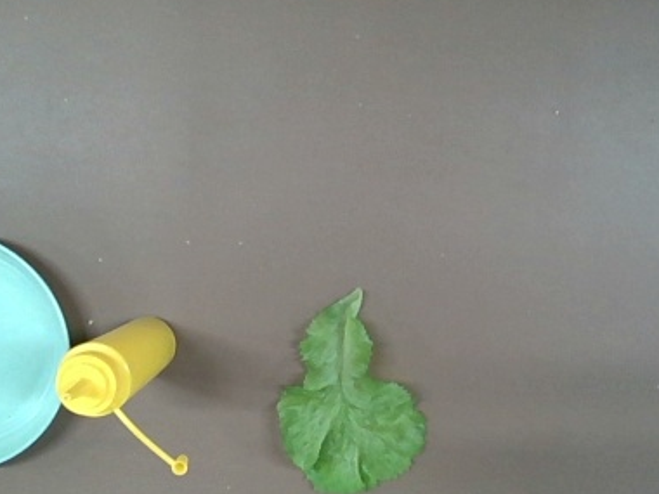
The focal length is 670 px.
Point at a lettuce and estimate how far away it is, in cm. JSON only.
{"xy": [349, 415], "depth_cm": 55.2}
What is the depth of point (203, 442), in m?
0.567
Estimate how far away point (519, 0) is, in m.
0.530
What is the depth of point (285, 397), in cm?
55.4
